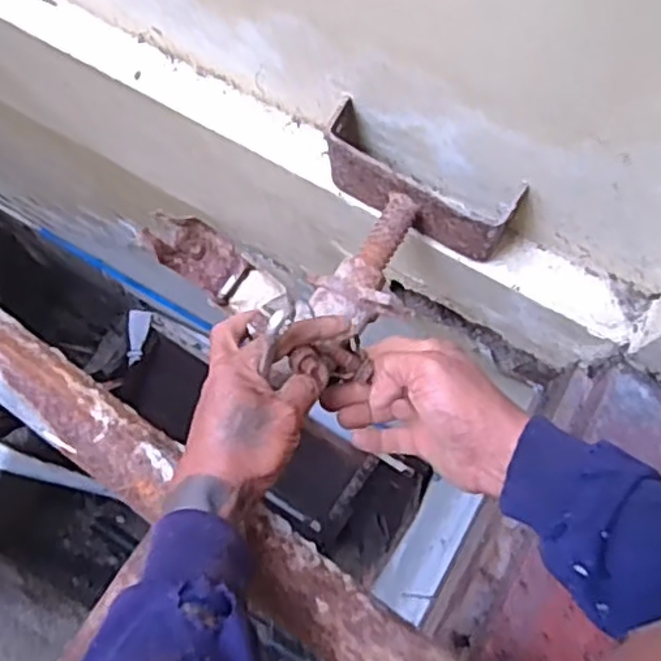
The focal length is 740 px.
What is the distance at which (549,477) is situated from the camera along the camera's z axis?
1.429ft

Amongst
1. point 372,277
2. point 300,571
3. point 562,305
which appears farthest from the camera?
point 562,305

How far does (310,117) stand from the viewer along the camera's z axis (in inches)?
25.98

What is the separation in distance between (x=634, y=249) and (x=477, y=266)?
0.133m

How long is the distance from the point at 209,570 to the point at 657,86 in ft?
1.140

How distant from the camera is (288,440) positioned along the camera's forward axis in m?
0.466

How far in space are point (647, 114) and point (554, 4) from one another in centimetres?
9.3

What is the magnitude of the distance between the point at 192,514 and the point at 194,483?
0.020 metres

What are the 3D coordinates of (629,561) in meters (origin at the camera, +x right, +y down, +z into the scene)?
(0.167, 0.128, 0.423)

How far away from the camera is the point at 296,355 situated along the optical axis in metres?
0.504

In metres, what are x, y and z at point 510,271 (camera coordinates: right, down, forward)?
(0.158, -0.052, 0.642)

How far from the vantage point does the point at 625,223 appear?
1.745ft

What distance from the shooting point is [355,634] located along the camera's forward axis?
47.3 cm

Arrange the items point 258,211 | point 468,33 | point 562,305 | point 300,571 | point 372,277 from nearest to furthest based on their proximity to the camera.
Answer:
point 468,33 → point 300,571 → point 372,277 → point 562,305 → point 258,211

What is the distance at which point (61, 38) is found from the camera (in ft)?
2.378

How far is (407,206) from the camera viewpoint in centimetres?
59.3

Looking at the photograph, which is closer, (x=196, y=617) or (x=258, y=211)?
(x=196, y=617)

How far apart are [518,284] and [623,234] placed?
113 millimetres

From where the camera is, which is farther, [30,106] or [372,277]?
[30,106]

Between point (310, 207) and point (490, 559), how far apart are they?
371 millimetres

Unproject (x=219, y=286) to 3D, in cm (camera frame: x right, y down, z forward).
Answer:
(-8.9, -3.7, 60.4)

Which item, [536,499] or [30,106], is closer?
[536,499]

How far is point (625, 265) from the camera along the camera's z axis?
59.5cm
